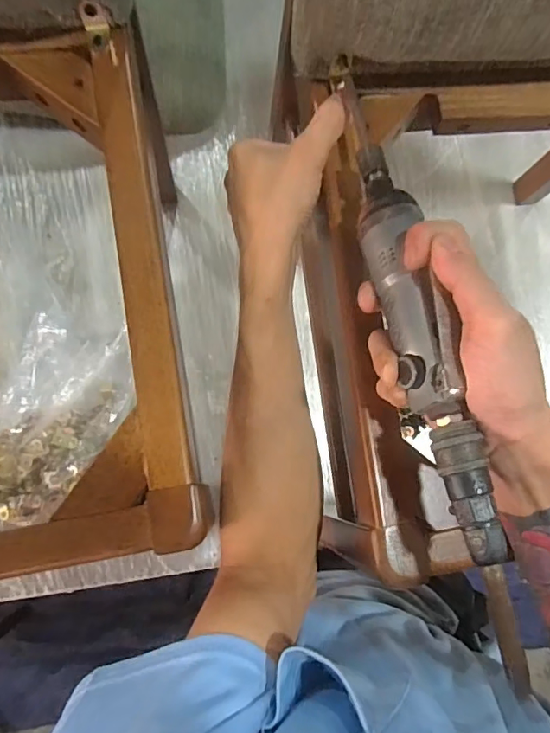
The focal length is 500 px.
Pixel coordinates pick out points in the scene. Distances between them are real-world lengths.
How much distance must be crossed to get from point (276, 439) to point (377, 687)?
17.5 centimetres

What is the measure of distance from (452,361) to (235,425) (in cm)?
16.6

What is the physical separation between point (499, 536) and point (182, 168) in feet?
2.387

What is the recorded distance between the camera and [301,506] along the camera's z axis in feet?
1.187

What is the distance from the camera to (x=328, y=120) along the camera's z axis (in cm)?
35.0

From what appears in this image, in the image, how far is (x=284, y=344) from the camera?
360 millimetres

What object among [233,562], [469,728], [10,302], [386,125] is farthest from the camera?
[10,302]

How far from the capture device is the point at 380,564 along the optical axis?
0.301 metres

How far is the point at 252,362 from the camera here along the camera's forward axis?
0.352m

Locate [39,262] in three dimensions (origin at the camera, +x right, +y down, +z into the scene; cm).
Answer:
(-34.1, -14.8, 75.6)

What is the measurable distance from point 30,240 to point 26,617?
113.9 centimetres

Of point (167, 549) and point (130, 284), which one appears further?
point (130, 284)

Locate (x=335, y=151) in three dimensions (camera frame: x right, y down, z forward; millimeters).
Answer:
(44, -152, 362)

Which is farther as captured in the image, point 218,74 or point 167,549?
point 218,74

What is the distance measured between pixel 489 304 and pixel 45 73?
0.340 meters

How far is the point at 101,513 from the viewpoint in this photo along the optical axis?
300 millimetres

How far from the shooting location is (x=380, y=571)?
30.2cm

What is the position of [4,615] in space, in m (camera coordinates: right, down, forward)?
(-0.734, 0.681, 1.355)

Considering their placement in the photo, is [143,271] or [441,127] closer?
[143,271]

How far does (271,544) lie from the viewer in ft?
1.156

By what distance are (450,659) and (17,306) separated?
2.288 ft

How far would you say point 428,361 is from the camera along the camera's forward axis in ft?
0.880

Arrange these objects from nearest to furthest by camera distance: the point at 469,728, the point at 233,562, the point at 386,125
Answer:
the point at 469,728, the point at 233,562, the point at 386,125
